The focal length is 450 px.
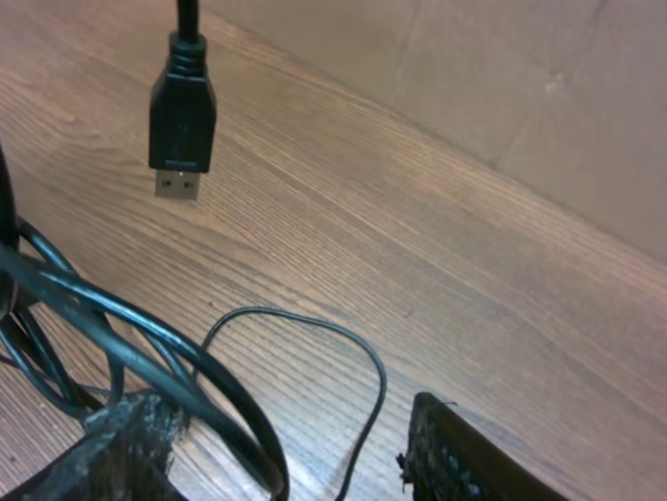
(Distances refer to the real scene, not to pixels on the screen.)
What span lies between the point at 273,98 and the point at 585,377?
0.43 metres

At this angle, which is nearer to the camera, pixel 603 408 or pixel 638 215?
pixel 603 408

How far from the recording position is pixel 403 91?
529mm

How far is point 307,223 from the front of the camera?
44.9 cm

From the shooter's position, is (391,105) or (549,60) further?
(391,105)

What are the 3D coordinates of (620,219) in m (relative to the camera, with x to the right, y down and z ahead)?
(0.291, -0.032, 0.484)

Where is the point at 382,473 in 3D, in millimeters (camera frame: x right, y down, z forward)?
(36, 167, 341)

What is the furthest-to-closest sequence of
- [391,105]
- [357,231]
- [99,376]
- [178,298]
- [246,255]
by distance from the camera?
[391,105] → [357,231] → [246,255] → [178,298] → [99,376]

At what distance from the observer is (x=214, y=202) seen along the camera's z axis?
0.45 meters

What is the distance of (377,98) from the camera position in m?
0.56

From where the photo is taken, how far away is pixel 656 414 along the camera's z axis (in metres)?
0.40

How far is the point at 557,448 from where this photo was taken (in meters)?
0.37

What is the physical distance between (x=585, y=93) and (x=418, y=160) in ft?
0.54

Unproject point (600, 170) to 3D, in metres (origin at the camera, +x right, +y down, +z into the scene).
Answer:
(0.260, -0.078, 0.462)

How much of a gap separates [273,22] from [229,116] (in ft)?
0.50

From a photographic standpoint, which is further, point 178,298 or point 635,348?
point 635,348

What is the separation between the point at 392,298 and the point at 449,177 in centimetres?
16.9

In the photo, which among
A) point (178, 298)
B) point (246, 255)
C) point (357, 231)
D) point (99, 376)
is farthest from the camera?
point (357, 231)

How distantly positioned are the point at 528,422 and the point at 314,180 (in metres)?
0.30

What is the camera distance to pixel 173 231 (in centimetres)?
42.1

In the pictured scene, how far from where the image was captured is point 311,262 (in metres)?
0.43

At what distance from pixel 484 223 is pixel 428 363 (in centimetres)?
17.0

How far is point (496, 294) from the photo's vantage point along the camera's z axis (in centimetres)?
43.8
